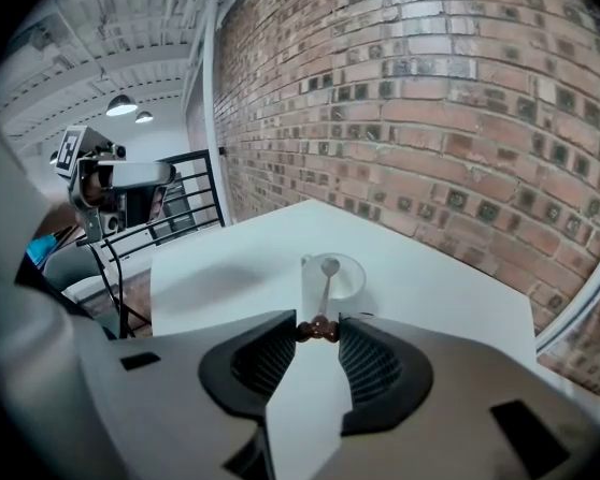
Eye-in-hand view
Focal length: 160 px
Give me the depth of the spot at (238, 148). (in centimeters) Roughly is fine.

133 cm

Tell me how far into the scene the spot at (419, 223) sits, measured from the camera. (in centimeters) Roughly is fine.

39 cm

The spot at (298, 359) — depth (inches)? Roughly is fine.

8 in

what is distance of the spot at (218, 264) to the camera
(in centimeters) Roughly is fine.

37 cm

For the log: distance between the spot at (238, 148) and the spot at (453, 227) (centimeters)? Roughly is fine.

162 cm

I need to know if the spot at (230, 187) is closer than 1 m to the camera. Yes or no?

No

